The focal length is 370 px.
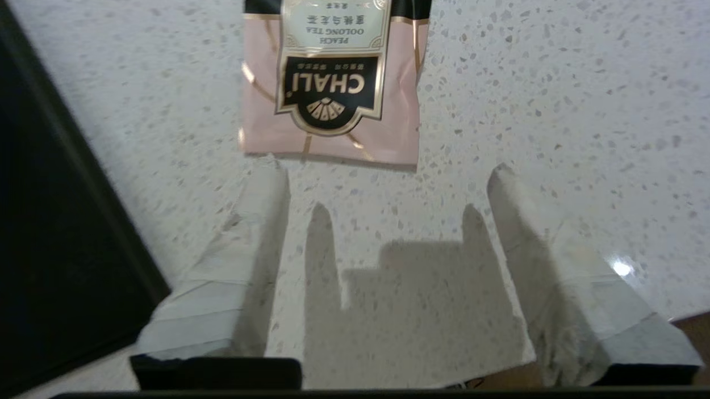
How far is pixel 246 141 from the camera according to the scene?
0.615ft

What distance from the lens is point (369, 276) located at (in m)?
0.195

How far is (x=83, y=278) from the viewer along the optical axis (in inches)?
8.22

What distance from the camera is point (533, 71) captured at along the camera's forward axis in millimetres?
165

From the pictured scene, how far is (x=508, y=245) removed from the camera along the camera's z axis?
0.350 ft

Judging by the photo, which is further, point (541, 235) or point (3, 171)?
point (3, 171)

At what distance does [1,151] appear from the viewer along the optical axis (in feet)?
0.645

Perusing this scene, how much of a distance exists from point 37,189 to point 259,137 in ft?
0.423

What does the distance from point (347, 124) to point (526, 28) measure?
91 millimetres

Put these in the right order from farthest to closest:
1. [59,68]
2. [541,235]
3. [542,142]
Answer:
1. [59,68]
2. [542,142]
3. [541,235]

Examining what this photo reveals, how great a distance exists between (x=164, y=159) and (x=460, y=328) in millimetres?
182

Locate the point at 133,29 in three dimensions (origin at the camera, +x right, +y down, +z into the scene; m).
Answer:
(-0.111, -0.085, 0.184)

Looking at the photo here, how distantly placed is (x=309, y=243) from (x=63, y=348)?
0.544ft

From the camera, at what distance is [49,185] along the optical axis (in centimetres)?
19.9

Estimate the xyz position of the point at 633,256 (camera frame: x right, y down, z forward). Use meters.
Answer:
(0.135, 0.027, 0.173)

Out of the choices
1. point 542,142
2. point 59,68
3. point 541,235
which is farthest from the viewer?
point 59,68

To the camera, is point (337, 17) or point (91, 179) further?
point (91, 179)

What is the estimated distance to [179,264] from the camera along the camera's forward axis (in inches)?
8.09

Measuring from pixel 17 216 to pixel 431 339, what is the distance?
0.788 ft

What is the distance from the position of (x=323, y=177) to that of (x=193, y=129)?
0.072m

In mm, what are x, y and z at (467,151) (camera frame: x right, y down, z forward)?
(55, -23, 177)

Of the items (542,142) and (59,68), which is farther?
(59,68)

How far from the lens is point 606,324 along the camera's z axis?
0.227ft
